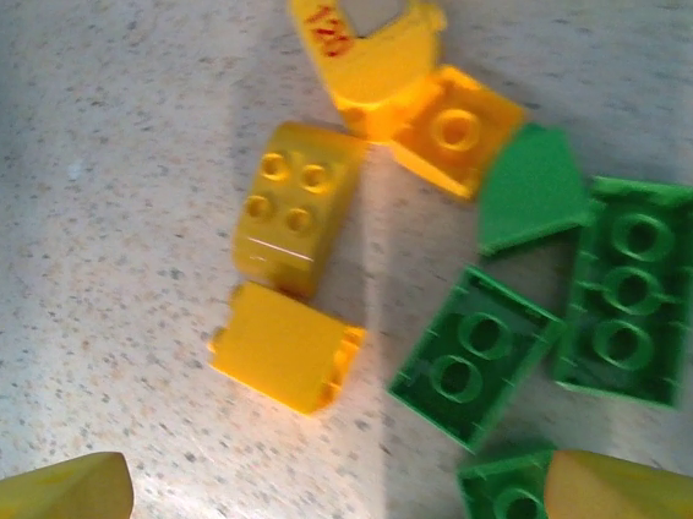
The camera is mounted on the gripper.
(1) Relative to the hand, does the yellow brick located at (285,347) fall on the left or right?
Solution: left
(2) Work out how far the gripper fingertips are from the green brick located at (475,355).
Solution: 2.9 in
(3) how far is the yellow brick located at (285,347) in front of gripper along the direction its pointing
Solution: 2.4 in
